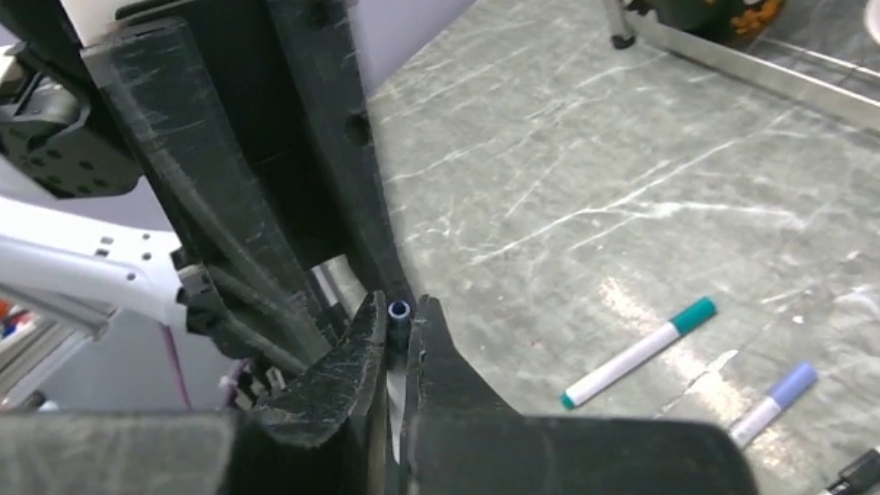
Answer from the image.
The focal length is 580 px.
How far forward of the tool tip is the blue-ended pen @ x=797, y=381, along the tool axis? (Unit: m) 0.072 m.
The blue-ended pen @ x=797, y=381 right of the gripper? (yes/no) Yes.
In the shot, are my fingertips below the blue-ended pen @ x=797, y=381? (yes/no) No.
